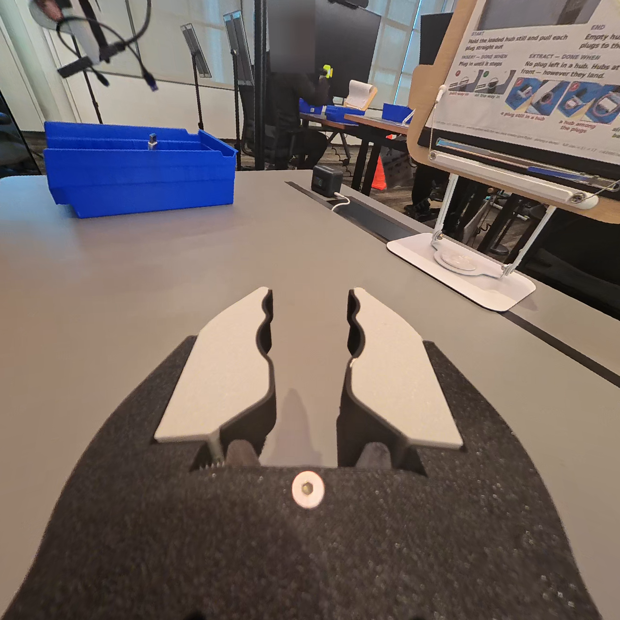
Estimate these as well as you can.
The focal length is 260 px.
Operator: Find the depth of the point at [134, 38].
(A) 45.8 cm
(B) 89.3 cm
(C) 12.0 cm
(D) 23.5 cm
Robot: (A) 45.8 cm
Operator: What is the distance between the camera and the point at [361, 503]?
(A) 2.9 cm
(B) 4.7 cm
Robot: (B) 4.7 cm
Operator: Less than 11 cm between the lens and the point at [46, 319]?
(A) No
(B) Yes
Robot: (A) No
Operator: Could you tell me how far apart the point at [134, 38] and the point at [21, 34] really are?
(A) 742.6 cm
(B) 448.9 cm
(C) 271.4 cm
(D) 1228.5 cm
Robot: (B) 448.9 cm
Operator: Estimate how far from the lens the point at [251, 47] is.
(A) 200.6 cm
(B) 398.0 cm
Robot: (B) 398.0 cm
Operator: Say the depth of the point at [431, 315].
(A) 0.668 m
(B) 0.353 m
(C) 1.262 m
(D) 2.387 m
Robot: (B) 0.353 m
